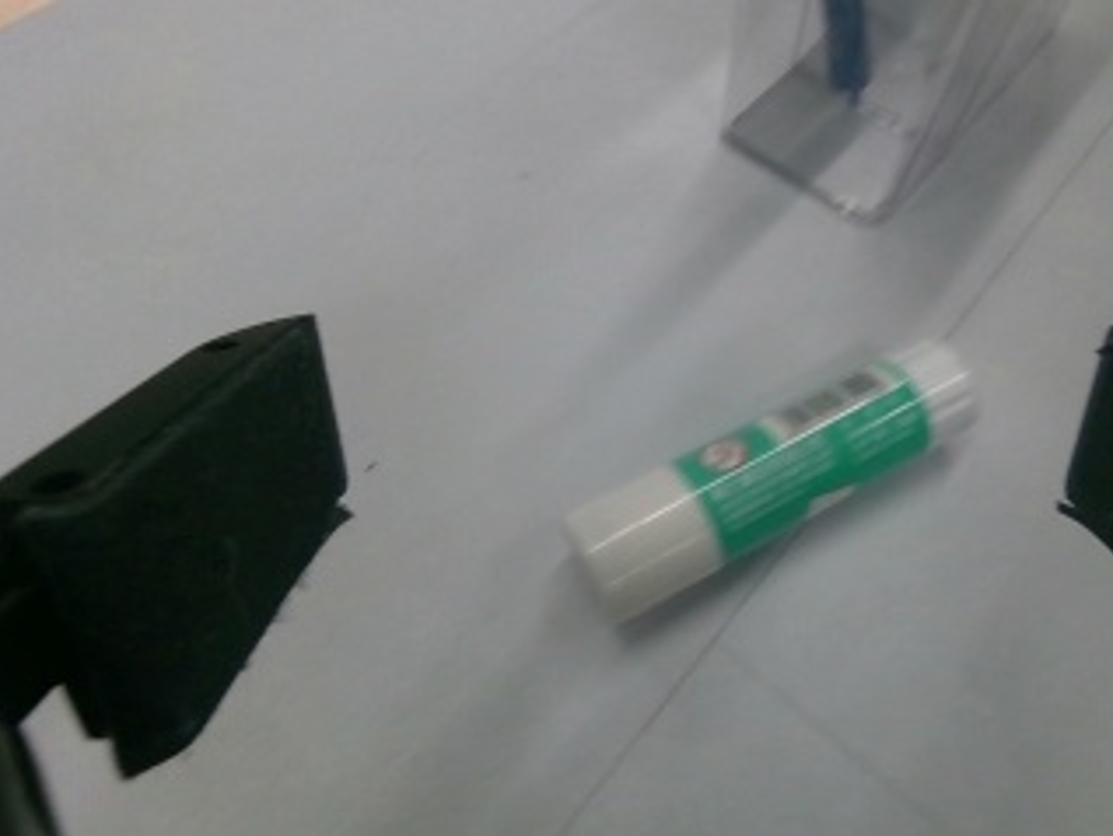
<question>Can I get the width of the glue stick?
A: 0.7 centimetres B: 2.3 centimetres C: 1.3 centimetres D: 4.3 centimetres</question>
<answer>B</answer>
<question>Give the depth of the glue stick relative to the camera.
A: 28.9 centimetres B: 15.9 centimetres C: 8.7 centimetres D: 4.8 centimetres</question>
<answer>B</answer>
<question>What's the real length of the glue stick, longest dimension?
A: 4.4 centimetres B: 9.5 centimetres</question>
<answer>B</answer>
